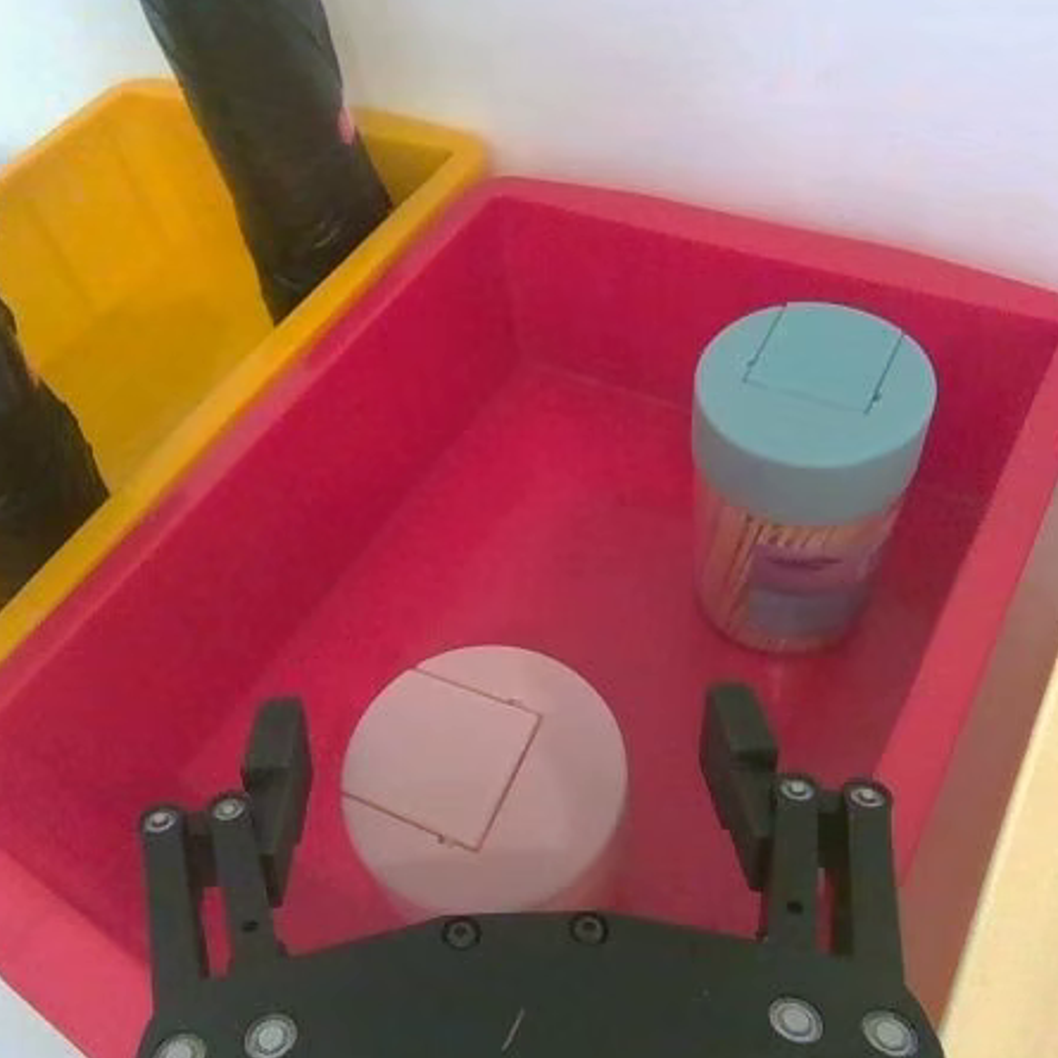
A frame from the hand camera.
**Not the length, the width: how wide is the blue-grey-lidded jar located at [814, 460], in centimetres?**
approx. 4.5 cm

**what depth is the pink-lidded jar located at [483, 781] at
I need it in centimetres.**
approx. 15.6 cm

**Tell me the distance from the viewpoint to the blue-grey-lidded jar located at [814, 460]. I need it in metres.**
approx. 0.187 m

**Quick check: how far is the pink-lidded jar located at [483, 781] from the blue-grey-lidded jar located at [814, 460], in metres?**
approx. 0.093 m

